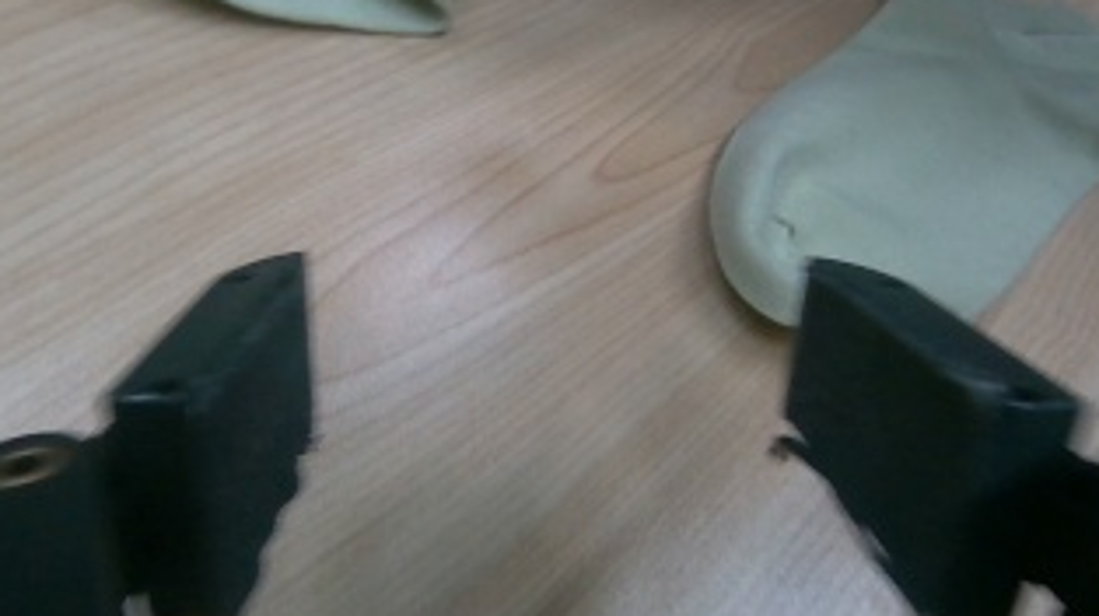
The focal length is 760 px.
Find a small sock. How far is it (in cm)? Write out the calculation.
Location: (911, 162)
Edges: (829, 60), (1023, 262)
Apparent size = √((1023 − 829)² + (262 − 60)²) = 280 px
Actual size ≈ 7.4 cm
Depth = focal length × actual size ÷ apparent size = 760 × 7.4 ÷ 280 = 20.1 cm
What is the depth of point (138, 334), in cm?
13.4
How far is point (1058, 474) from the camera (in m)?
0.066
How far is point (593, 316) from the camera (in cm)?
15.2
